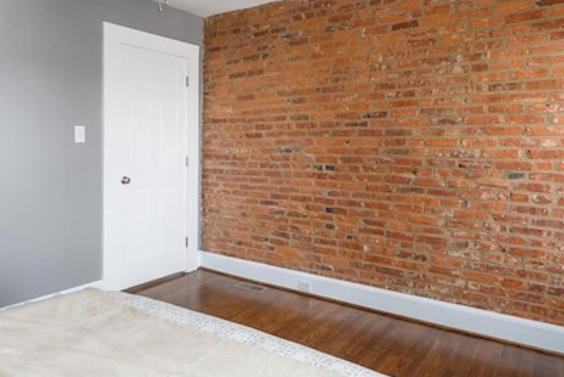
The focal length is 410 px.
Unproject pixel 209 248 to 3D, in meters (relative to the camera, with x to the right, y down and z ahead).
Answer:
(-0.72, 0.57, 4.00)

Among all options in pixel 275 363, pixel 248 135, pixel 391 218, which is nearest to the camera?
pixel 275 363

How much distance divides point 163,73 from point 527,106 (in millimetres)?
2772

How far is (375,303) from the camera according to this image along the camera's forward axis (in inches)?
123

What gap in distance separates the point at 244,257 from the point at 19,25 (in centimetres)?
255

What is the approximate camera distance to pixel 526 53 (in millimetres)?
2474

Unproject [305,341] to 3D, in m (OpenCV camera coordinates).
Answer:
(0.13, 0.93, 2.65)

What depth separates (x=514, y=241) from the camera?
2617mm

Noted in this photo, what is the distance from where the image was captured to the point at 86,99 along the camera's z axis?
115 inches

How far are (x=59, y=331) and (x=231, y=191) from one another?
8.22 feet

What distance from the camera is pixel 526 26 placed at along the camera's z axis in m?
2.46

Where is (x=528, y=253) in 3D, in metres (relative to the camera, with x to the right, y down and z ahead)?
(1.45, 0.36, 2.59)

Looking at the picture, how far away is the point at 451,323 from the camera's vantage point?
286cm

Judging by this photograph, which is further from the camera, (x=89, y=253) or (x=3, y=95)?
(x=89, y=253)

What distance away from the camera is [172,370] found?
1.18 m

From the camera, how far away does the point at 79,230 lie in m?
2.97

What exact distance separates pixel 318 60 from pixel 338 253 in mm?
1524

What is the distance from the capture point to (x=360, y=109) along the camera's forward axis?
10.1 feet

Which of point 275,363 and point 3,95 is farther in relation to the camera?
point 3,95

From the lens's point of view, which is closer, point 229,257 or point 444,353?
point 444,353

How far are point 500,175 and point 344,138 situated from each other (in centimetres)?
106

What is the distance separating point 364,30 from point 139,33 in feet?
5.99

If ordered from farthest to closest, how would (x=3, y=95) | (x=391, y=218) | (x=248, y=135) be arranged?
(x=248, y=135)
(x=391, y=218)
(x=3, y=95)
